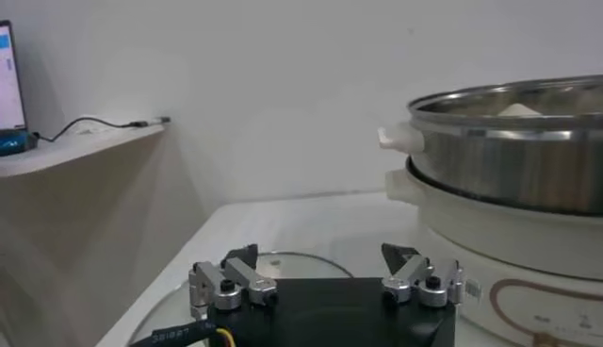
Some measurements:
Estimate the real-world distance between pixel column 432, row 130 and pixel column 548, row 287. Just about 0.164 m.
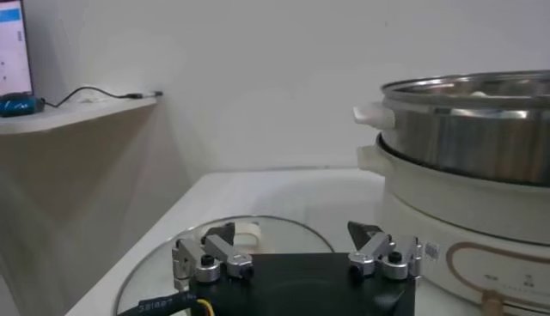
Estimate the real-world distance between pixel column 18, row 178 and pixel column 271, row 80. Just about 0.834 m.
